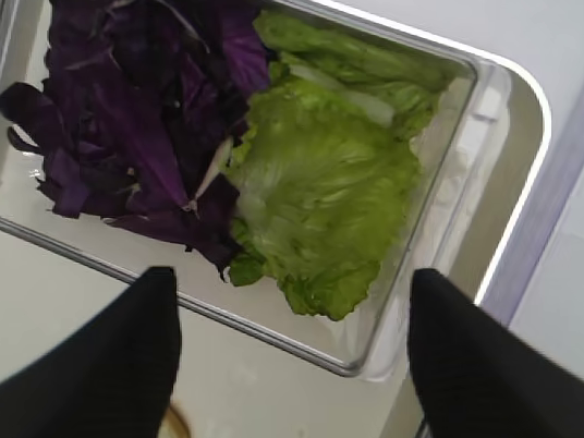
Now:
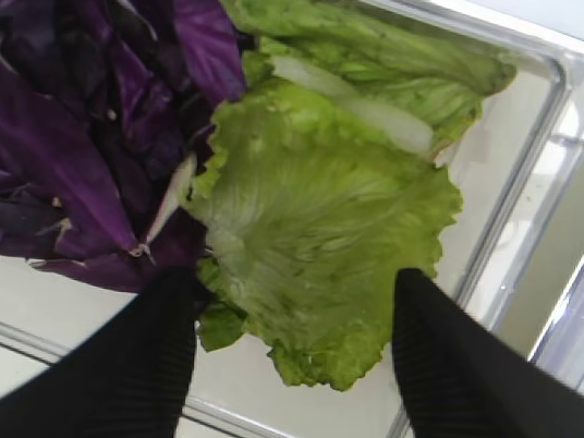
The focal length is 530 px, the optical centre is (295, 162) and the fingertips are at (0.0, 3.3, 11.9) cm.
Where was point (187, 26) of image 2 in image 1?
[231, 45]
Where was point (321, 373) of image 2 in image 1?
[321, 304]
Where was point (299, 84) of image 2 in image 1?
[307, 80]
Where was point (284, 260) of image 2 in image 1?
[294, 210]
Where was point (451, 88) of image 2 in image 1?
[412, 88]
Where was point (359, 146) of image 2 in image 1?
[345, 118]
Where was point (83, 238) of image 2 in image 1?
[148, 197]
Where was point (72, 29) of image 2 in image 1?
[156, 43]
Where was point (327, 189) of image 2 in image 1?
[325, 156]
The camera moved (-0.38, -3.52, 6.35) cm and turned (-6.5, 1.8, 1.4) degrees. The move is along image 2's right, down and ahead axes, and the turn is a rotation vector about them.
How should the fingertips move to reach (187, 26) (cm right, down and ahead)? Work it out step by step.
Match in image 1: (231, 45)
Lens distortion: small
Corrected for the turn = (231, 45) rotated by (6.5, -1.8, -1.4) degrees = (208, -19)
Shift in y = -19 − 26 = -45 px
Pixels from centre = -19 − 162 = -181 px
Depth = (focal length × move down − pixels from centre × move ahead) / shift = (530 × (-3.52) − (-181) × 6.35) / (-45) = (-1865.6 − (-1149.35)) / (-45) = -716.25 / (-45) = 15.9 cm
Right of the camera = (x − centre x) × depth / focal length = (187 − 295) × 15.9 / 530 = -3.2 cm
Down from the camera = (y − centre y) × depth / focal length = (26 − 162) × 15.9 / 530 = -4.1 cm
Offset = (right, down, depth) − fingertips = (-3.2, -4.1, 15.9) − (0.0, 3.3, 11.9) = (-3.2, -7.4, 4.0) cm
Between the fingers? no
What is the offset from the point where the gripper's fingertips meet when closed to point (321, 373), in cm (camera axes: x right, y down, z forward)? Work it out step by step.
Match in image 1: (321, 304)
Lens distortion: small
Corrected for the turn = (321, 304) rotated by (6.5, -1.8, -1.4) degrees = (307, 241)
Shift in y = 241 − 373 = -132 px
Pixels from centre = 241 − 162 = 79 px
Depth = (focal length × move down − pixels from centre × move ahead) / shift = (530 × (-3.52) − 79 × 6.35) / (-132) = (-1865.6 − 501.65) / (-132) = -2367.25 / (-132) = 17.9 cm
Right of the camera = (x − centre x) × depth / focal length = (321 − 295) × 17.9 / 530 = 0.9 cm
Down from the camera = (y − centre y) × depth / focal length = (373 − 162) × 17.9 / 530 = 7.1 cm
Offset = (right, down, depth) − fingertips = (0.9, 7.1, 17.9) − (0.0, 3.3, 11.9) = (0.9, 3.8, 6.0) cm
Between the fingers? no
